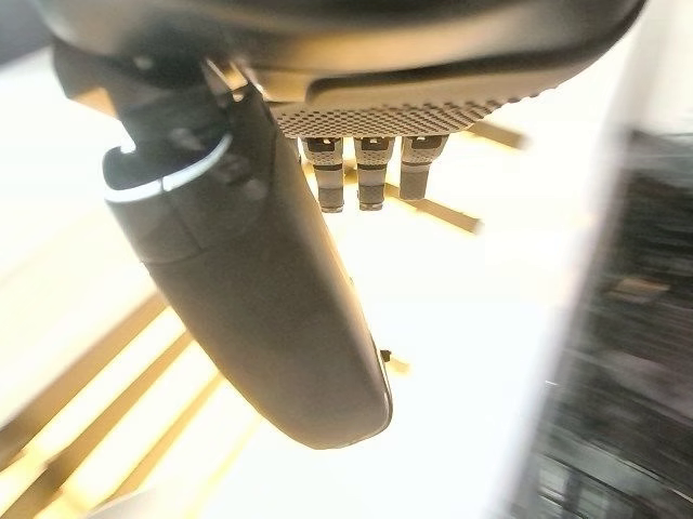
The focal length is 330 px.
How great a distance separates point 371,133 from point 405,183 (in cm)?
7.2

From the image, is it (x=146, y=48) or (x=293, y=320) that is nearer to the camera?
(x=146, y=48)

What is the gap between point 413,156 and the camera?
0.140m

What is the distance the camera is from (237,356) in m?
0.068

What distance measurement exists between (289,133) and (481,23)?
0.157ft

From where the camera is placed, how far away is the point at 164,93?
1.79 inches

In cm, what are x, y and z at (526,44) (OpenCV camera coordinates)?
(2.6, -3.2, 4.5)

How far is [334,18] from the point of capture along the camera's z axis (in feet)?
0.132

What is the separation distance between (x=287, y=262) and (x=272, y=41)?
0.034 meters

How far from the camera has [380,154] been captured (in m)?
0.138

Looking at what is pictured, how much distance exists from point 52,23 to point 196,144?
2.1 centimetres

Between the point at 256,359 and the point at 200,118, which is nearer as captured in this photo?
the point at 200,118

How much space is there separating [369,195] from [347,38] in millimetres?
134

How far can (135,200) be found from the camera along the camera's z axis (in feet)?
0.157

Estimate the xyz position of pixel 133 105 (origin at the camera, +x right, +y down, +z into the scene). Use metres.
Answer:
(-0.030, -0.024, 0.047)

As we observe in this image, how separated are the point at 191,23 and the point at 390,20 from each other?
0.081 feet

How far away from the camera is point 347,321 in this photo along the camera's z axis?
2.88 inches

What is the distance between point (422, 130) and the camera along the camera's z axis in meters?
0.083

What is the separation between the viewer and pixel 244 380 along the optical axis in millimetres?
73

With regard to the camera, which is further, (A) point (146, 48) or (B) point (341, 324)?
(B) point (341, 324)

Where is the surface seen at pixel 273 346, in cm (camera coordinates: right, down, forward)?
(-1.5, 1.6, 6.8)
